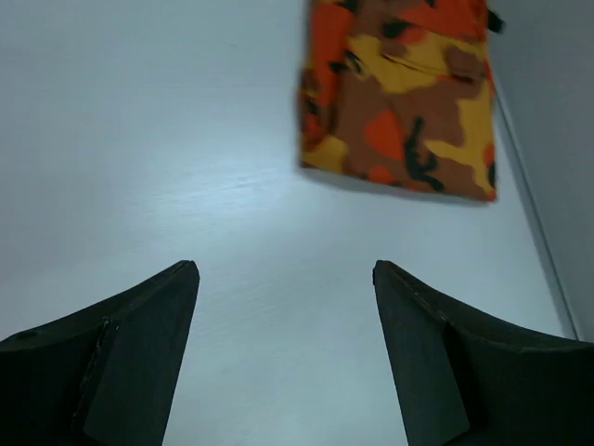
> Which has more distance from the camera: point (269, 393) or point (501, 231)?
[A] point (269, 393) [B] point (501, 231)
B
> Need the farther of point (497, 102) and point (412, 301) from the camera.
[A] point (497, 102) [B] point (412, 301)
A
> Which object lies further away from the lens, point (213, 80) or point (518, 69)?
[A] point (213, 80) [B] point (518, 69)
B
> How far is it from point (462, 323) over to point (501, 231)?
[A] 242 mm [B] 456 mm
B
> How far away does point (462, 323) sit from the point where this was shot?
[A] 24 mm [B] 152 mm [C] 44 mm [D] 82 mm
D
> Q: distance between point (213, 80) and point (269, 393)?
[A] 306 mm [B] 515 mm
A
